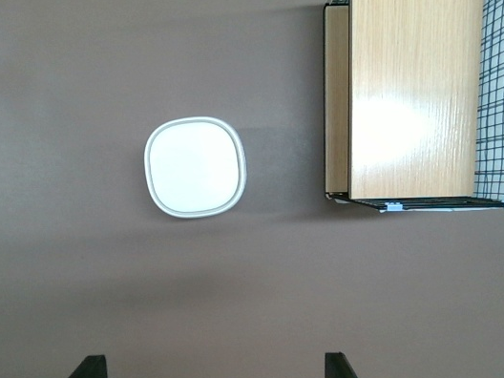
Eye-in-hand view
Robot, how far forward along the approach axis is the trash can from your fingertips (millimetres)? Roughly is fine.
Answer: 341
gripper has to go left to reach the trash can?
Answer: yep
